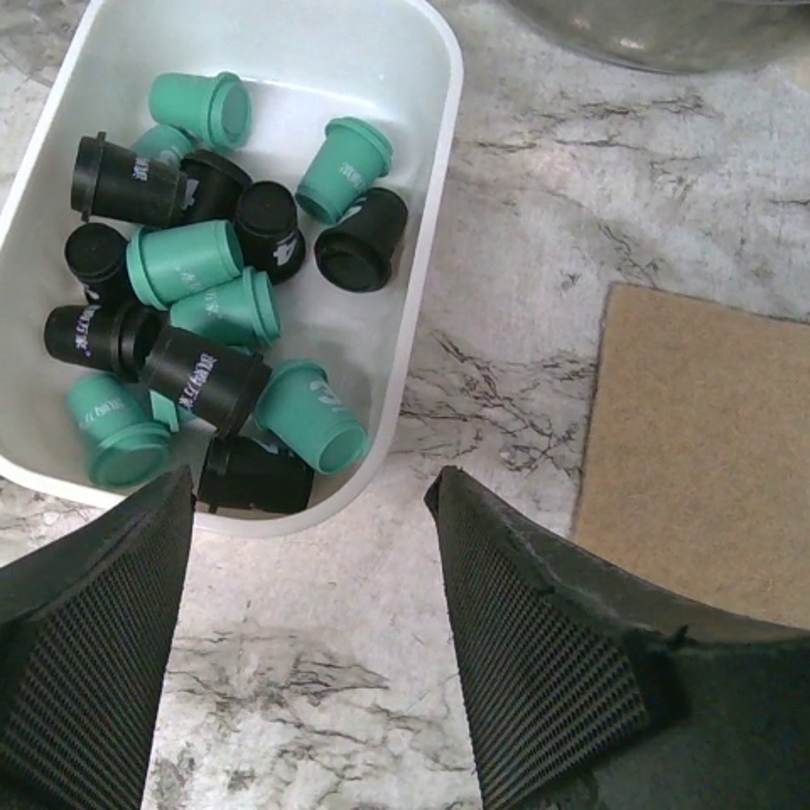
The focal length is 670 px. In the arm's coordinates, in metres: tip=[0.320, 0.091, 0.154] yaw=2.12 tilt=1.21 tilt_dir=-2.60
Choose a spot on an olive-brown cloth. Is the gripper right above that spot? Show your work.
Olive-brown cloth: pixel (709, 400)
Going straight down, the gripper lands at: (312, 560)
Error right in the picture ≈ 0.181 m
Error up in the picture ≈ 0.069 m
Picture right, in the arm's axes = (cos(yaw), sin(yaw)) = (cos(2.12), sin(2.12)) = (-0.522, 0.853)
Picture up, in the arm's axes = (-sin(yaw), cos(yaw)) = (-0.853, -0.522)
Move = error right × picture right + error up × picture up = 0.181 × (-0.522, 0.853) + 0.069 × (-0.853, -0.522) = (-0.153, 0.118) m
Goal = tip + move = (0.320, 0.091) + (-0.153, 0.118) = (0.167, 0.209) m
Distance to move = √((-0.153)² + 0.118²) = 0.193 m
Lined up (within 0.02 m)? 0.193 ≥ 0.02, so no
